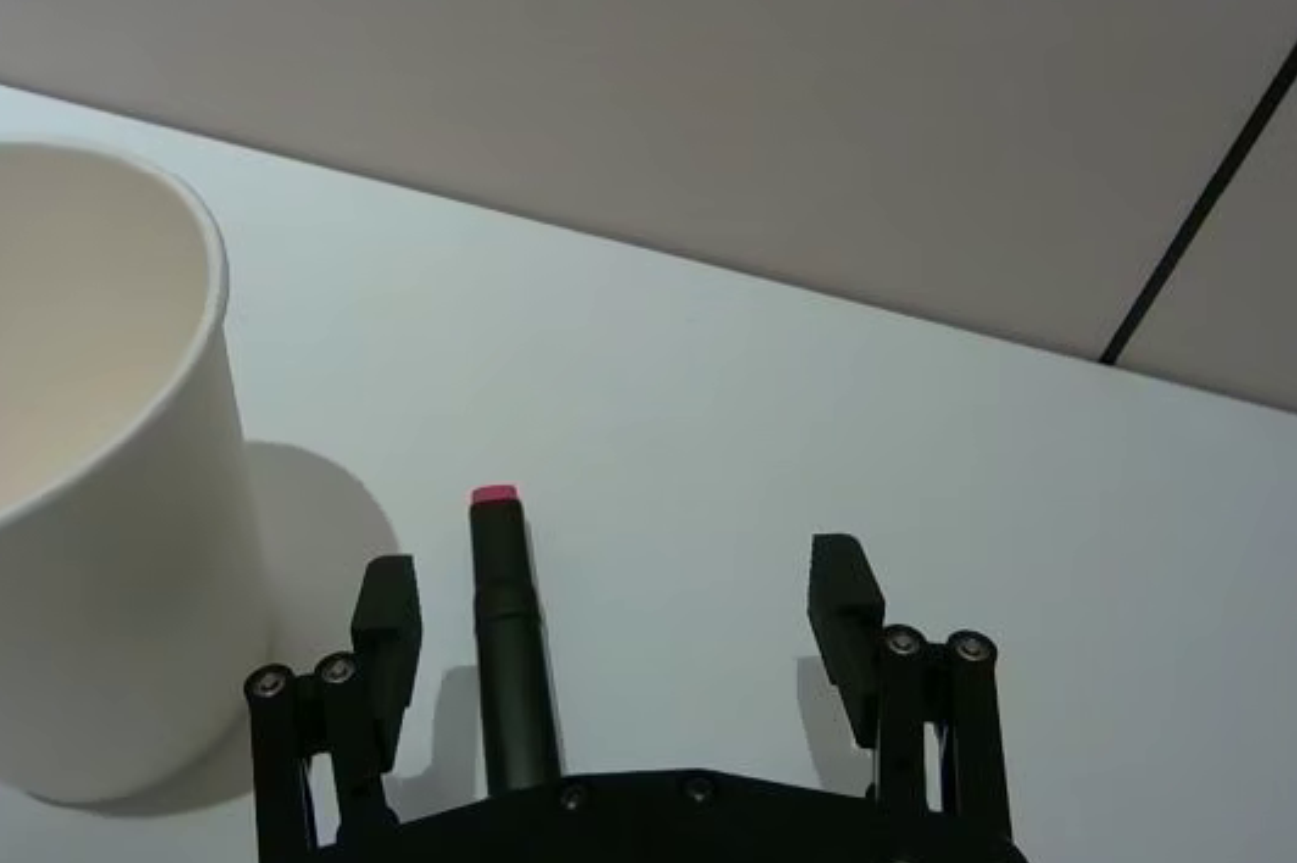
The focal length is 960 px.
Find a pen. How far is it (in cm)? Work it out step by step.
Position in the image: (510, 644)
Endpoints: (476, 642), (544, 636)
Apparent span = sqrt((544 - 476)**2 + (642 - 636)**2) = 68 px
Physical span ~ 1.6 cm
Distance from the camera = focal length * physical span / apparent span = 960 * 1.6 / 68 = 22.6 cm
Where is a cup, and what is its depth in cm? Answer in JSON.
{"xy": [15, 440], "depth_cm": 20.1}
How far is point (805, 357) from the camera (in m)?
0.30
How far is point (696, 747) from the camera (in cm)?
23.1
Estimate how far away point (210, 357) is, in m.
0.15
